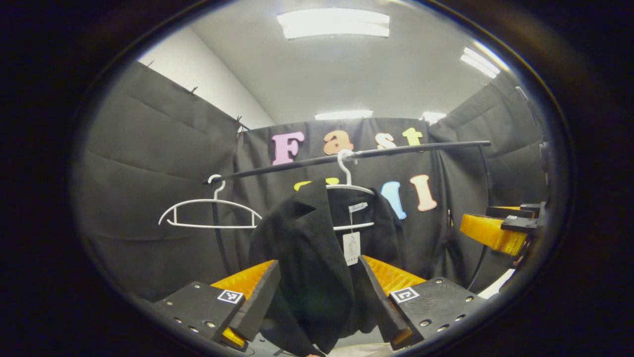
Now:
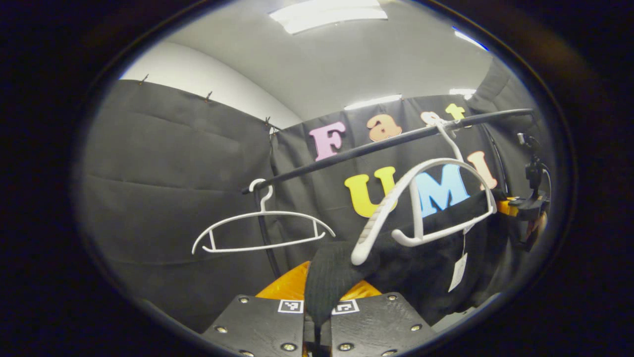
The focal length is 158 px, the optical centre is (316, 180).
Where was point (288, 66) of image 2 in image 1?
[273, 69]
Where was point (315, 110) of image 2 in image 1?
[287, 115]
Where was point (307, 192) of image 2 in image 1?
[260, 190]
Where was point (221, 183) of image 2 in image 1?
[188, 172]
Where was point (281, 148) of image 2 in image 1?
[244, 147]
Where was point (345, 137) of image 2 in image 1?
[303, 146]
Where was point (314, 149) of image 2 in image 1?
[273, 153]
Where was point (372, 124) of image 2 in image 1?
[328, 138]
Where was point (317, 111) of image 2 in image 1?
[289, 116]
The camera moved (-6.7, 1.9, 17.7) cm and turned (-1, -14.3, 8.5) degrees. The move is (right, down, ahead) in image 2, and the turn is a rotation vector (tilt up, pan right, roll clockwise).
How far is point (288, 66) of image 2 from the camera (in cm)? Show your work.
Same point in image 1: (273, 69)
Lens distortion: too large to triangulate
Depth ≈ 178.1 cm
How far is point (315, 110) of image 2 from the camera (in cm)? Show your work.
Same point in image 1: (287, 115)
Lens distortion: too large to triangulate
Depth ≈ 295.4 cm
